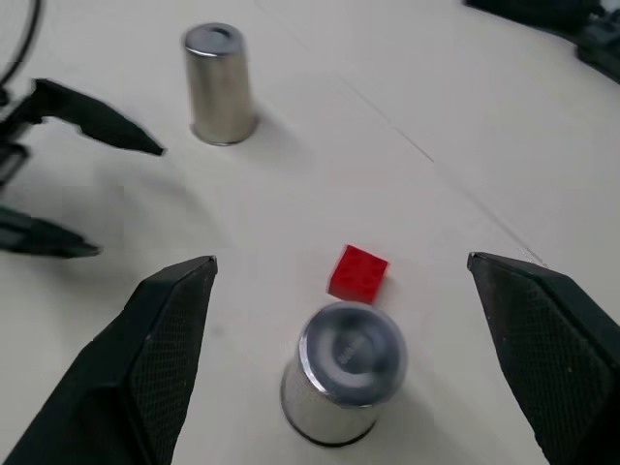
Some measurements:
Work out how far point (x=126, y=189) is from the camera's viewpoint.
Around 277 mm.
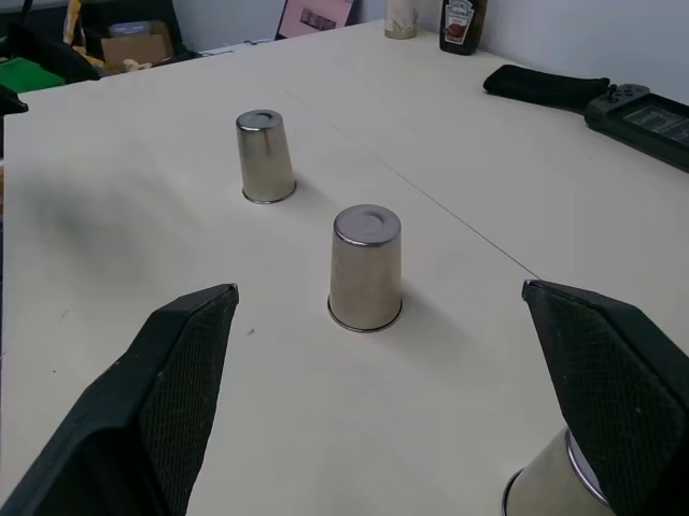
Work out how far point (x=433, y=334) is from the camera's viewpoint.
Around 302 mm.
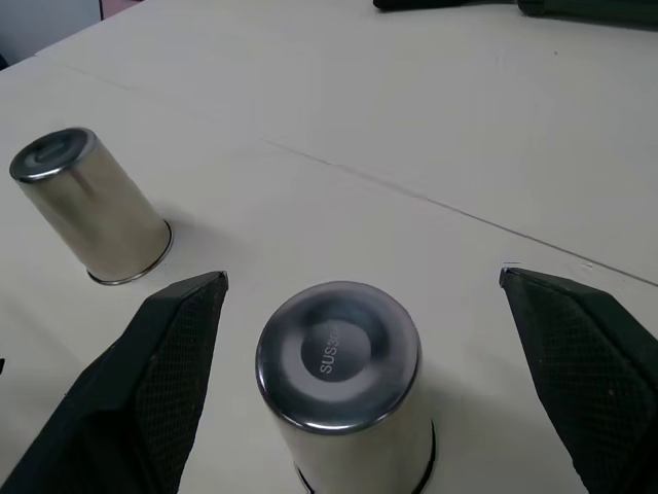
Work out how far point (x=33, y=181) is from the camera's viewpoint.
Around 191 mm.
